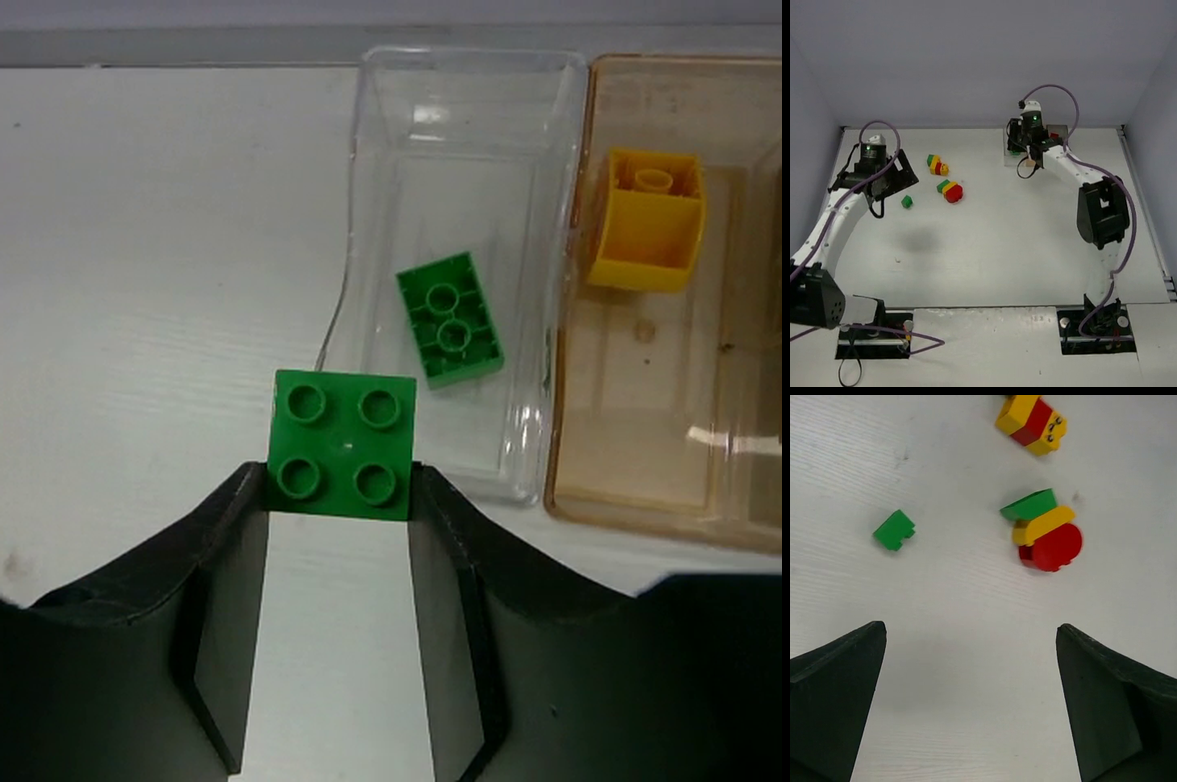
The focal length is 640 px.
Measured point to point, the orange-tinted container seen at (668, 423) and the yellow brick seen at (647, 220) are 8.3 cm apart.
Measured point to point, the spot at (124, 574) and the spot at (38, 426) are 25.3 cm apart.
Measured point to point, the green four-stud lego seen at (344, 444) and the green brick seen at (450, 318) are 13.3 cm apart.
